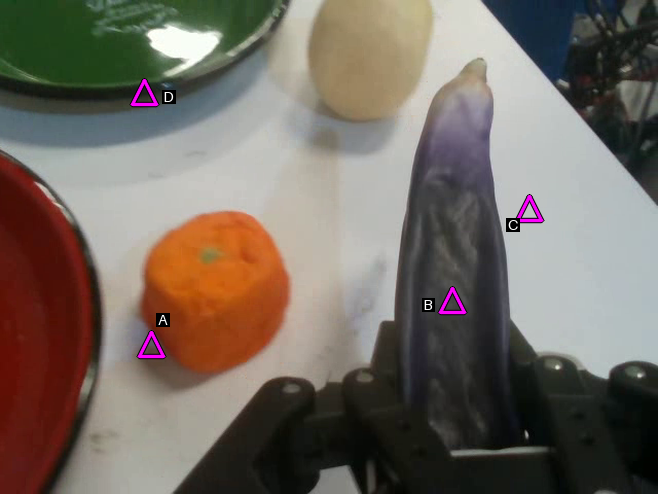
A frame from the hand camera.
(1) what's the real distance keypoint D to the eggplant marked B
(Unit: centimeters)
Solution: 22.6 centimeters
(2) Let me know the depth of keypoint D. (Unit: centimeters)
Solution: 32.5 centimeters
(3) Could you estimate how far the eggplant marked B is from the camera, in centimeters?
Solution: 16.5 centimeters
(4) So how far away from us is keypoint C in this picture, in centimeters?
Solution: 35.3 centimeters
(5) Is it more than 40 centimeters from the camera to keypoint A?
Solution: No
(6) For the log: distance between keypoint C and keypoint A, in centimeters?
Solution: 21.7 centimeters
